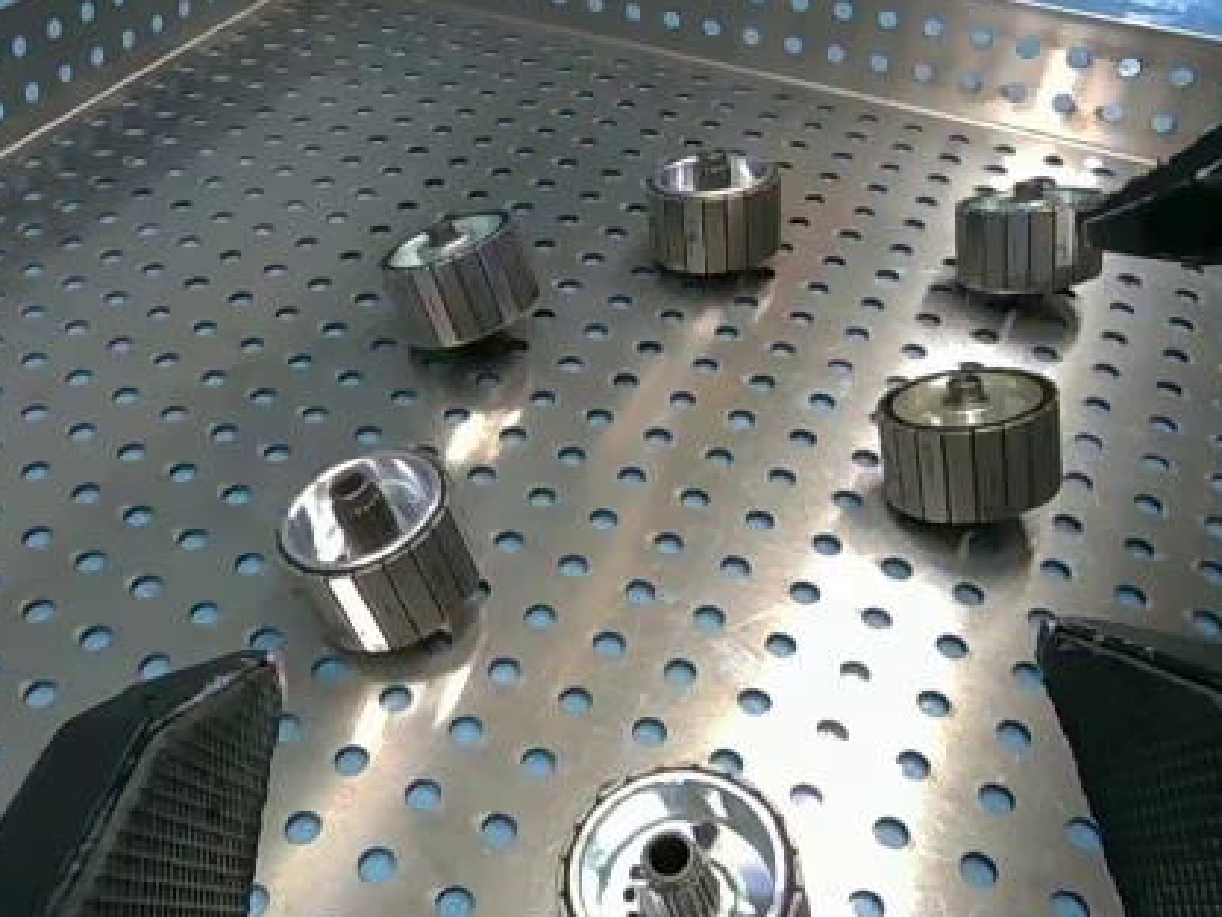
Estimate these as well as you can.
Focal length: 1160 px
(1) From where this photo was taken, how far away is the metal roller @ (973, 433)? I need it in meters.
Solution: 0.24
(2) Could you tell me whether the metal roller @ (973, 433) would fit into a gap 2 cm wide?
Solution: no
